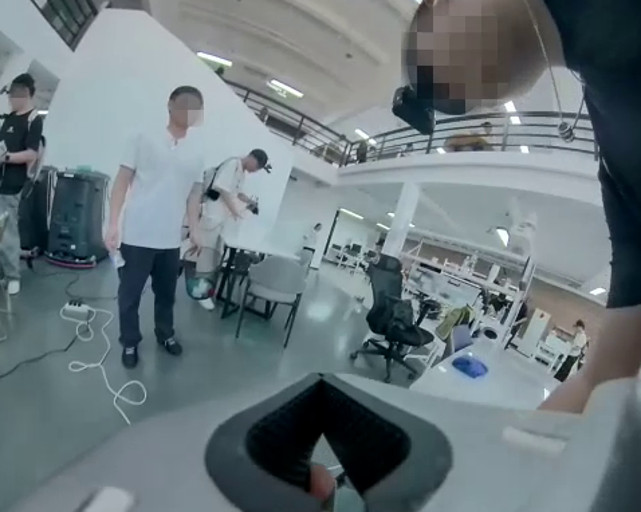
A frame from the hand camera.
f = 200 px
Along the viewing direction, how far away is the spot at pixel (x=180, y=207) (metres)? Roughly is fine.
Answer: 0.95
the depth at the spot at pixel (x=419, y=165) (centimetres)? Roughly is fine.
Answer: 294
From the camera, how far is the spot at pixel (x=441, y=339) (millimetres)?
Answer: 1669
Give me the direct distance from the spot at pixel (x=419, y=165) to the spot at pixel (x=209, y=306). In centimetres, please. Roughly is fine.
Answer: 347
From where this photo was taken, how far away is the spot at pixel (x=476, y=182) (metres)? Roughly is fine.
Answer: 2.20
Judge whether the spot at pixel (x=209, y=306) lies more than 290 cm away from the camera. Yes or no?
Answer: No
